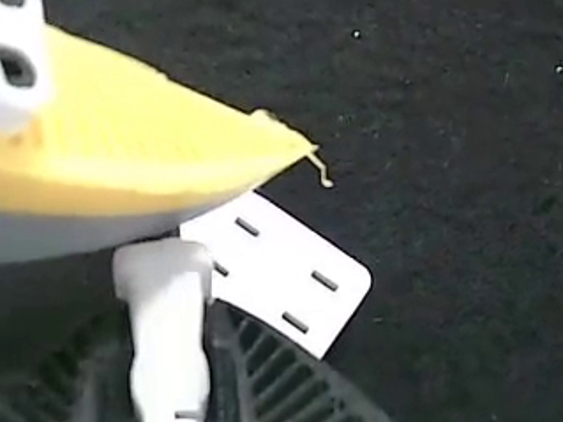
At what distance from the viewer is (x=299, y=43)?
0.750 feet

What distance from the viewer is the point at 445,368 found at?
0.668 ft

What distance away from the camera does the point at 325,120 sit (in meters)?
0.222

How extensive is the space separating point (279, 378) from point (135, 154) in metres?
0.038

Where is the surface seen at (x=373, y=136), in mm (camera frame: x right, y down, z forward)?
(25, -20, 223)

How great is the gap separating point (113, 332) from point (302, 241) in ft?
0.254

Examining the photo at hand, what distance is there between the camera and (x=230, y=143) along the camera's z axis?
0.113 metres

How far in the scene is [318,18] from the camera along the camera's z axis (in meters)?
0.233

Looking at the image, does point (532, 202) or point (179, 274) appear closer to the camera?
point (179, 274)

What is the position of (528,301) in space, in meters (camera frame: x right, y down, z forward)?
(0.064, 0.024, 0.214)

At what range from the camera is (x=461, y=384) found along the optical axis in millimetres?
203

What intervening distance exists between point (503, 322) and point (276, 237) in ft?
0.219

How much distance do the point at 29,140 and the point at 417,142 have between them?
15.5 cm

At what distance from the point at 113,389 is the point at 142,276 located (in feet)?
0.067

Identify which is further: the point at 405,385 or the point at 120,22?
the point at 120,22

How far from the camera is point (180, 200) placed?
0.335 ft

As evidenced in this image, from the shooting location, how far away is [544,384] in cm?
20.7

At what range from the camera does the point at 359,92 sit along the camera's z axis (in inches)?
8.92

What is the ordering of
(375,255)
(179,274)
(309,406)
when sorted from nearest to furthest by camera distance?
(309,406) < (179,274) < (375,255)

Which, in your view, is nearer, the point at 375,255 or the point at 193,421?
the point at 193,421

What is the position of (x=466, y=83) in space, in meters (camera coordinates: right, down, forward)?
(0.053, -0.036, 0.234)

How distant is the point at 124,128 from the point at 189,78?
0.409ft

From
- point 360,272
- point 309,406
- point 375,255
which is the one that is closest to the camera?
point 309,406
